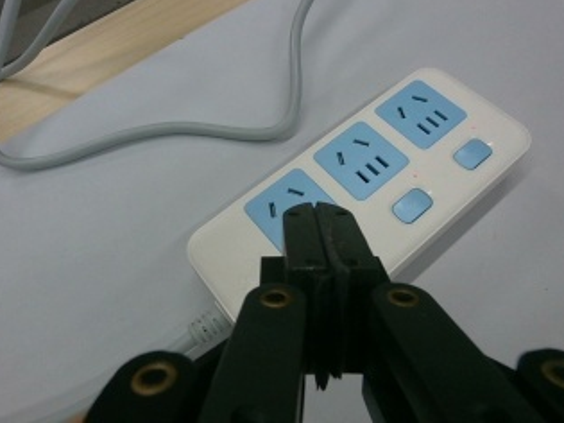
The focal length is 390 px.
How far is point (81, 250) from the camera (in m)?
0.209
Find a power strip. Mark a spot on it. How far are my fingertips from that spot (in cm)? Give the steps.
Where the fingertips would meet: pixel (316, 234), depth ≈ 11.4 cm
Power strip: pixel (369, 185), depth ≈ 18.1 cm
Forward = object depth − fingertip depth = 18.1 − 11.4 = 6.7 cm
Right of the fingertips ≈ 3.1 cm
Down from the fingertips ≈ -1.8 cm
Straight-line distance = √(forward² + right² + down²) = √(6.7² + 3.1² + (-1.8)²) = 7.6 cm
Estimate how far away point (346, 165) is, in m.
0.187
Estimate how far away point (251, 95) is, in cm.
25.2
